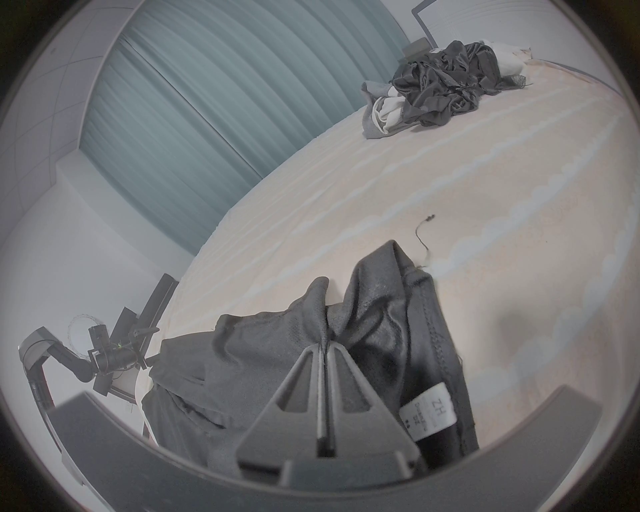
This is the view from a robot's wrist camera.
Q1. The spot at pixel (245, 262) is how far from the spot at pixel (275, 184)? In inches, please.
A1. About 18.3 in apart.

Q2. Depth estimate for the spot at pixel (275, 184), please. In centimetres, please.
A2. It's 67.3 cm away.

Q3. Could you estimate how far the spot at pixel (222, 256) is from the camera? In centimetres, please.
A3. Its depth is about 49.6 cm.

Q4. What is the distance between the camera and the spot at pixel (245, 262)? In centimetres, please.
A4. Roughly 32.6 cm.

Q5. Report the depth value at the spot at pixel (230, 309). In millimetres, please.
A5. 247 mm, roughly.

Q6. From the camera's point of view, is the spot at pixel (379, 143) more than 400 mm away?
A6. no

